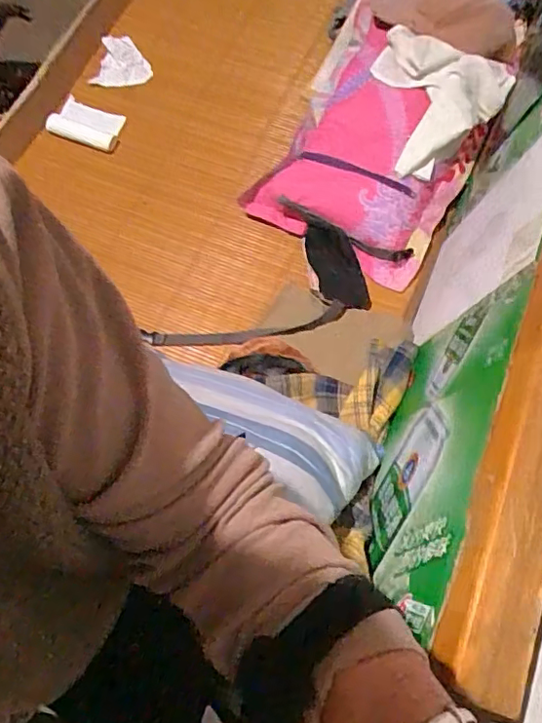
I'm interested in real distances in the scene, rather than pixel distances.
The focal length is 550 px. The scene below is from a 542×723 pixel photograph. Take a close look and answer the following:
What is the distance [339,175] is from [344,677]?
87.2 centimetres

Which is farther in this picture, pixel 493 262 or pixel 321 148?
pixel 321 148

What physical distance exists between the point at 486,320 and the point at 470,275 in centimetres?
24.7

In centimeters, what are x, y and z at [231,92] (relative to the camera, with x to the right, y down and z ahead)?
(-8.2, -56.1, 114.7)

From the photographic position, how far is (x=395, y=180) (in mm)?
947

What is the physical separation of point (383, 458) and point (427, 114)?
621 mm

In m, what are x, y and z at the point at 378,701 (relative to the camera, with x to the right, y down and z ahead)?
(0.041, 0.131, 0.212)

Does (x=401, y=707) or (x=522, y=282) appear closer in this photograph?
(x=401, y=707)

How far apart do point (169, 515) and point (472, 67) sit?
39.45 inches

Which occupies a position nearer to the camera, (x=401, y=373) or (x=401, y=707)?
(x=401, y=707)

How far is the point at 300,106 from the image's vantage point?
1.089 meters

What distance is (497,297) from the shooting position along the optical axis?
2.030 ft

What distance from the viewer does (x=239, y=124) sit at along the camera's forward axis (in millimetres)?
1107

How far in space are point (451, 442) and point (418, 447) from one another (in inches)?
2.67

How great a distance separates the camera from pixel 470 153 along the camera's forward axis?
101.6cm

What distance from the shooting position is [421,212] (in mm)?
962

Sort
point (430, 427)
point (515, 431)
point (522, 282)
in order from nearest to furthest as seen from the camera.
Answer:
point (515, 431) → point (522, 282) → point (430, 427)

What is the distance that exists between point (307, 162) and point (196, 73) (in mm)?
413

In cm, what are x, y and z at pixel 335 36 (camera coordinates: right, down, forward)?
(13.4, -67.1, 113.7)

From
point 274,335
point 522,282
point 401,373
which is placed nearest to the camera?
point 522,282

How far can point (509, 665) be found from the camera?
40.8cm

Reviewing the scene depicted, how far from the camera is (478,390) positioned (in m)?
0.571

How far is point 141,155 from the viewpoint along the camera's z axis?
1110 mm
